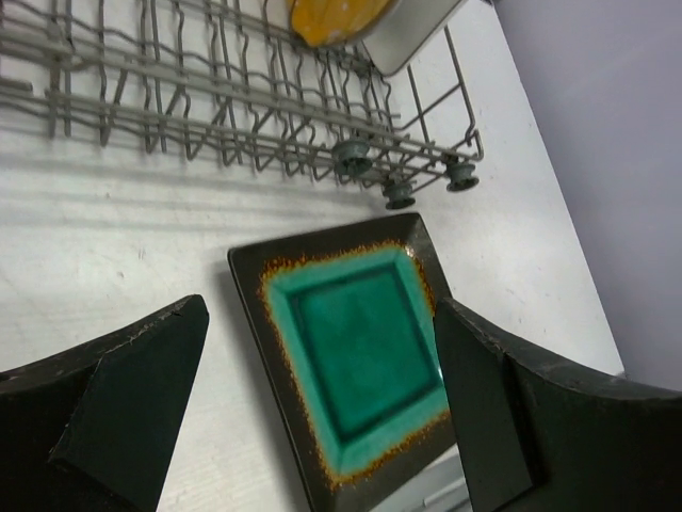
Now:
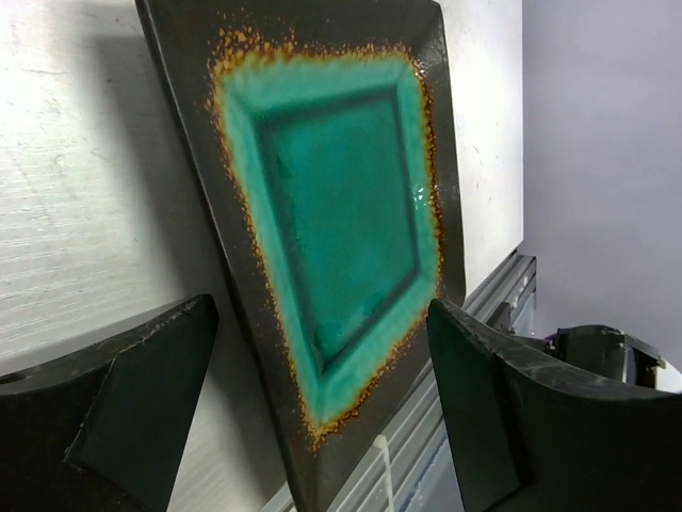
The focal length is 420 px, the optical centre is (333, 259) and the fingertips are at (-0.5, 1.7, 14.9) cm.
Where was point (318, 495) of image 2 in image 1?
out of view
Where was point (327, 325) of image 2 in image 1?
[343, 409]
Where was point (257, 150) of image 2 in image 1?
[288, 309]
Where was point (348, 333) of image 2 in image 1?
[363, 418]
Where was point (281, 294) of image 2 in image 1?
[303, 382]
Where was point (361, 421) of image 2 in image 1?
[373, 482]
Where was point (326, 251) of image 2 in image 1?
[341, 363]
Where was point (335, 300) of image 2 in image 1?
[349, 394]
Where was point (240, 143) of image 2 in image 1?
[276, 306]
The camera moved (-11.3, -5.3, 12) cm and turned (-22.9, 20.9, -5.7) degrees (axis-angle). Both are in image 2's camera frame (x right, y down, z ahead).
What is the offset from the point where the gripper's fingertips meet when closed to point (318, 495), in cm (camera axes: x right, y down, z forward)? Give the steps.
Same point in image 1: out of view, so can't triangulate
Depth by eye: about 17.9 cm
Right of the camera = (x - centre x) * depth / focal length = (318 - 333) * 17.9 / 420 = -0.6 cm
Down from the camera = (y - centre y) * depth / focal length = (495 - 259) * 17.9 / 420 = 10.1 cm
Offset = (right, down, depth) - fingertips = (-0.6, 10.1, 17.9) - (-0.5, 1.7, 14.9) = (-0.1, 8.4, 3.0) cm
Between the fingers? no
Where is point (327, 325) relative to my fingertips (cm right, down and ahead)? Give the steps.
Same point in image 1: (343, 409)
Lens distortion: small
With the camera's turn undone = (343, 409) rotated by (22.9, -20.9, 5.7) degrees = (179, 230)
Disparity in x = 179 - 327 = -148 px
Pixels from centre = 179 - 333 = -154 px
Depth = (focal length * move right - pixels from centre * move ahead) / disparity = (420 * (-11.3) - (-154) * 12) / (-148) = (-4746 - (-1848)) / (-148) = -2898 / (-148) = 19.6 cm
Right of the camera = (x - centre x) * depth / focal length = (327 - 333) * 19.6 / 420 = -0.3 cm
Down from the camera = (y - centre y) * depth / focal length = (325 - 259) * 19.6 / 420 = 3.1 cm
Offset = (right, down, depth) - fingertips = (-0.3, 3.1, 19.6) - (-0.5, 1.7, 14.9) = (0.2, 1.4, 4.7) cm
Between the fingers? no
